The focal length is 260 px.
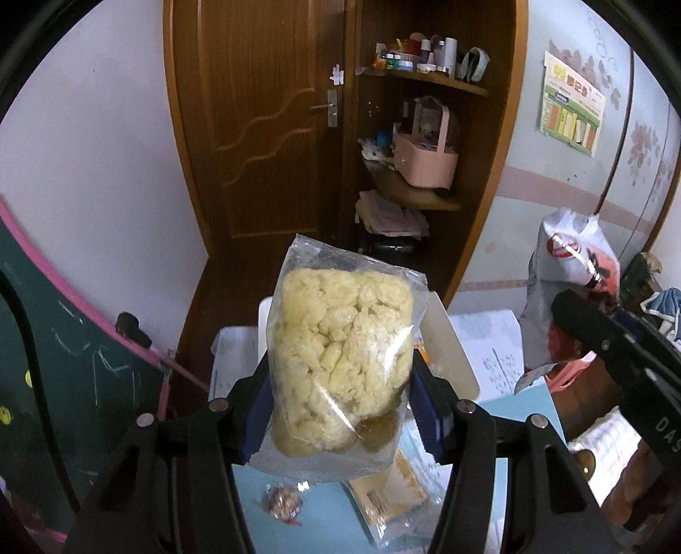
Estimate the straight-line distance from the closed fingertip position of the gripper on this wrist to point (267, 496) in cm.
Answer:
32.5

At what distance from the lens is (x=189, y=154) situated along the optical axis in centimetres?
106.0

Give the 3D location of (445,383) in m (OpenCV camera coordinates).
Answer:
(0.040, 0.036, 0.088)

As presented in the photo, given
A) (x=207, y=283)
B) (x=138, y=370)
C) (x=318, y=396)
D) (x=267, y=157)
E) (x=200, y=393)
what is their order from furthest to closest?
1. (x=207, y=283)
2. (x=267, y=157)
3. (x=200, y=393)
4. (x=138, y=370)
5. (x=318, y=396)

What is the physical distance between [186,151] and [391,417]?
1443 mm

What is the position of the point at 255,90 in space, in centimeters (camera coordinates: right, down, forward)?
(-37.9, -90.2, 89.5)

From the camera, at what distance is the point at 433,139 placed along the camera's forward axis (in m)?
0.774

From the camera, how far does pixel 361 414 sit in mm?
90

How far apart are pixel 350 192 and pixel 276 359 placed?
134.6cm

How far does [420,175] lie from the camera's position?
0.812 m

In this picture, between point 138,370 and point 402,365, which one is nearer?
point 402,365

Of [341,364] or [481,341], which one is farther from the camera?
[481,341]

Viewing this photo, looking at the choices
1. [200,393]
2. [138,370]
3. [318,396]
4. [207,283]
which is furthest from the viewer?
[207,283]

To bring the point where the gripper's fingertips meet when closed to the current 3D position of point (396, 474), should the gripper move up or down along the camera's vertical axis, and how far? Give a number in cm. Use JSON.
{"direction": "down", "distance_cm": 22.3}

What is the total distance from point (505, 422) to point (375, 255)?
1126 millimetres

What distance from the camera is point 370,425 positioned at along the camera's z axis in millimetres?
91

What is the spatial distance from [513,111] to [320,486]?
0.947 m

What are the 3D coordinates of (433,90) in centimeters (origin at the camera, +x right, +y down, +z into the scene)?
(38.6, -80.7, 78.4)

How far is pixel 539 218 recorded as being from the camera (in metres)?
0.774

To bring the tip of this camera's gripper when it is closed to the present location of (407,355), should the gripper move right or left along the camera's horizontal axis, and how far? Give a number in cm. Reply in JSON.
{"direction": "right", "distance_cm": 2.8}

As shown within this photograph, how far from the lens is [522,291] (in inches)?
43.41

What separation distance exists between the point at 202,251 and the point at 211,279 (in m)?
0.186

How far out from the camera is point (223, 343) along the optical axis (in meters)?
0.465

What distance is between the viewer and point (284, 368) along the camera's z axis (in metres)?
0.093

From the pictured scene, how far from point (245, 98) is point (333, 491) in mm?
1387

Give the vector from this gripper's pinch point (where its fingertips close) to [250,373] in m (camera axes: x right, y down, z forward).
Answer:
(-0.154, 0.115, 0.296)
